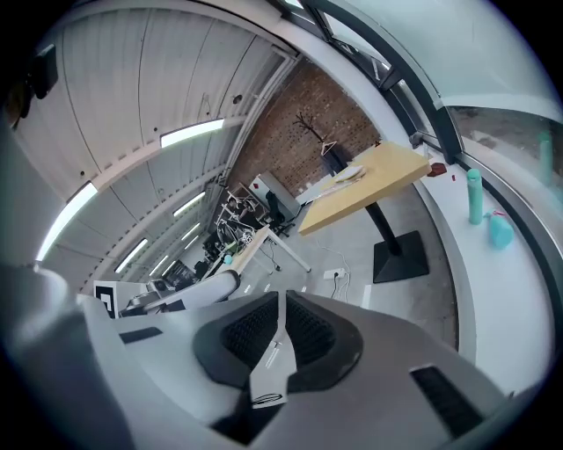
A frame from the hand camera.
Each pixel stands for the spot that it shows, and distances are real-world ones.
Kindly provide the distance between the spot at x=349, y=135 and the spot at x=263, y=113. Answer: Approx. 198.2 cm.
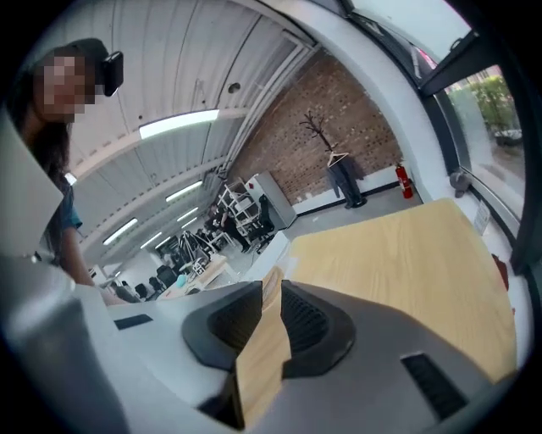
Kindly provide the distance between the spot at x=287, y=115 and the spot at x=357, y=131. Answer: Approx. 132.4 cm.
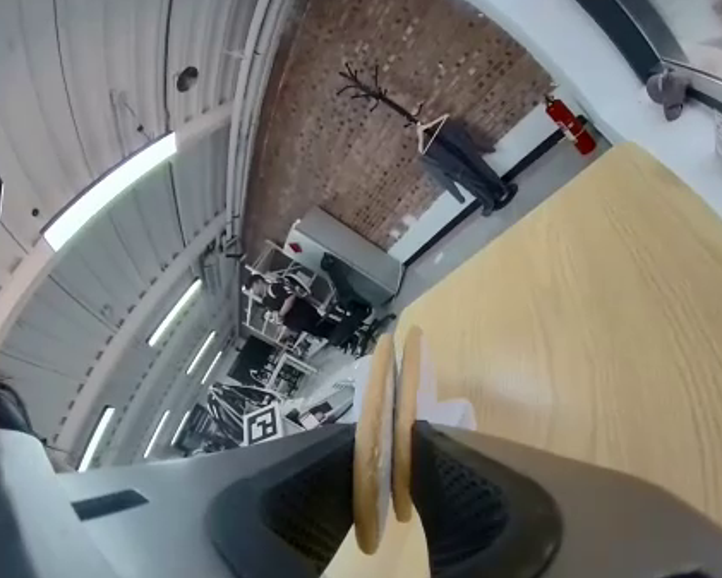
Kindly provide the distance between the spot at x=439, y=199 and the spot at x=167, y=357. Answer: Approx. 530.8 cm.
